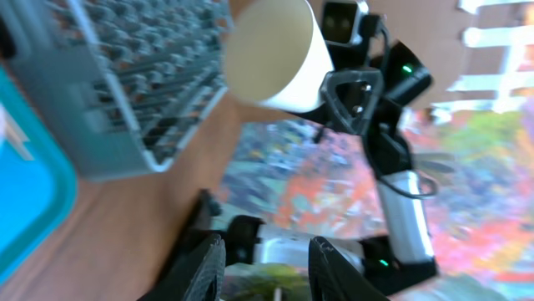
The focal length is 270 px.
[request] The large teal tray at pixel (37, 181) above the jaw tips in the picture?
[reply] Yes.
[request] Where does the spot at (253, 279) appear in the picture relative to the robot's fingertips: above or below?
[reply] In the picture, the spot at (253, 279) is below the robot's fingertips.
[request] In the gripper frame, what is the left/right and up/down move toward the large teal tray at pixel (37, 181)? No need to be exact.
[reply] The in-plane displacement from the gripper axis to the large teal tray at pixel (37, 181) amounts to 25 cm to the left and 9 cm down.
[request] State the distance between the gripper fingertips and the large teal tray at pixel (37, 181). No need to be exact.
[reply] Around 32 cm to the large teal tray at pixel (37, 181).
